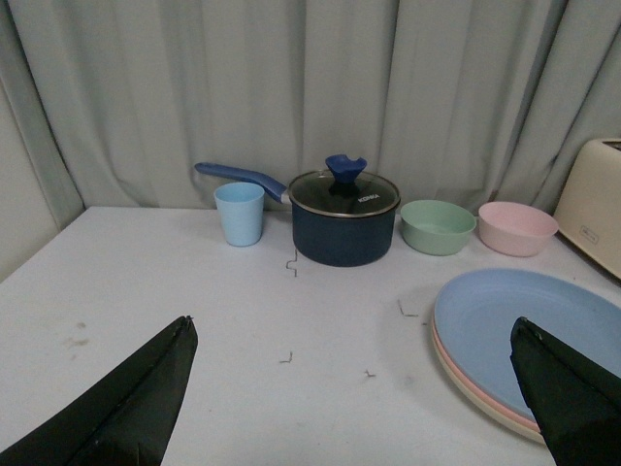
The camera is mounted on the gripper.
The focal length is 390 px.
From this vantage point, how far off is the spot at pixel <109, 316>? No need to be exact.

19 inches or so.

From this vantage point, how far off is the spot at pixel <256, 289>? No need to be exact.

21 inches or so.

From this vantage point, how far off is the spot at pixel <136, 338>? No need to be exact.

18 inches or so.

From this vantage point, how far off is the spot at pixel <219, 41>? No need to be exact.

21 inches or so.

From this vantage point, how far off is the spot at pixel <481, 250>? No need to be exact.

25 inches or so.

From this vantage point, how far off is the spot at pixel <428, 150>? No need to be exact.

25 inches or so.

